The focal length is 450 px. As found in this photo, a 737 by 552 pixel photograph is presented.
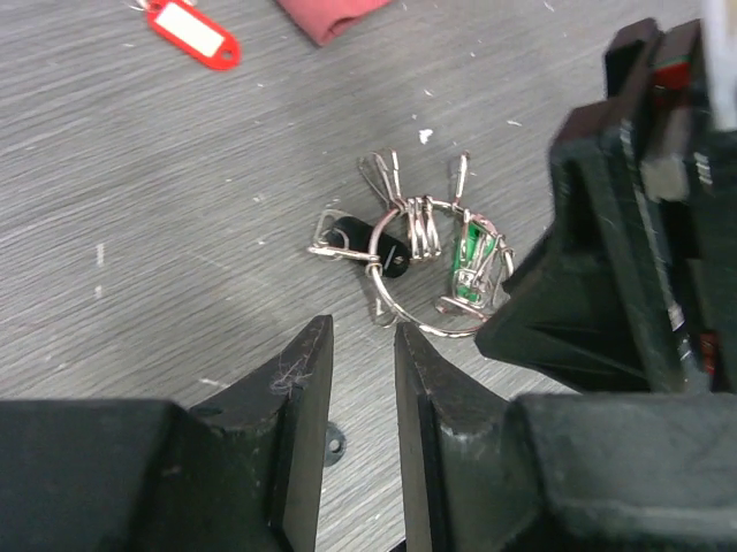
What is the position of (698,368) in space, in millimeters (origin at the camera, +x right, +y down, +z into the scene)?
(95, 26, 128)

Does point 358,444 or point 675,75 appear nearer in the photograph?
point 675,75

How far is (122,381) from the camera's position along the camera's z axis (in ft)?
0.673

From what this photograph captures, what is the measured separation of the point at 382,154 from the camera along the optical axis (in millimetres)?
257

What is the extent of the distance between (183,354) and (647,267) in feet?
0.632

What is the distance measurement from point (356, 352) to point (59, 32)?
0.213m

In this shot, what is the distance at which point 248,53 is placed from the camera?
9.46 inches

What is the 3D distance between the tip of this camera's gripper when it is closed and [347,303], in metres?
0.092

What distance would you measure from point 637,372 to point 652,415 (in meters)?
0.132

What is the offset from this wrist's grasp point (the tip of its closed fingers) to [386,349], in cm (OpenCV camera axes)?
(1.2, 2.2, 9.5)

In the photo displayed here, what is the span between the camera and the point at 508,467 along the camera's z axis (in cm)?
4.0

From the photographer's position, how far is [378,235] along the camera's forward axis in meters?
0.239

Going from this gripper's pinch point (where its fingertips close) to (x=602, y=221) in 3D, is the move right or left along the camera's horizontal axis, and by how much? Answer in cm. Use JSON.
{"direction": "right", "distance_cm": 5.6}

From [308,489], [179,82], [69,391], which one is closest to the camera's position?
[308,489]

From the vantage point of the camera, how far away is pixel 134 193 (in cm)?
21.6

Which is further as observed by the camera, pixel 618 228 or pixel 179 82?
pixel 179 82

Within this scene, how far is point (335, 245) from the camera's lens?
0.238 metres

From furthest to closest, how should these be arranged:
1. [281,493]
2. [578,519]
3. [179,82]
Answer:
[179,82], [281,493], [578,519]

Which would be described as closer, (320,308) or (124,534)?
(124,534)

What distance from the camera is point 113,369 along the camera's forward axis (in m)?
0.205

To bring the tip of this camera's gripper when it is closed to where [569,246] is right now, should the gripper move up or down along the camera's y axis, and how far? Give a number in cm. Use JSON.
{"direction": "up", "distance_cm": 2.5}

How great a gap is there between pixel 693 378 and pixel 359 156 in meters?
0.185

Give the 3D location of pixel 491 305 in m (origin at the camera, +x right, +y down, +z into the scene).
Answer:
(0.072, 0.016, 0.265)

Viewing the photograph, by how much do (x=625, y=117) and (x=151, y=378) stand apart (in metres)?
0.209

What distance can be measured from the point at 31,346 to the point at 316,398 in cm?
16.5

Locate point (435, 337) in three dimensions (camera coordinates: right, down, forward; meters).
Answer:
(0.038, 0.034, 0.254)

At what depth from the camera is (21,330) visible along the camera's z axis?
196mm
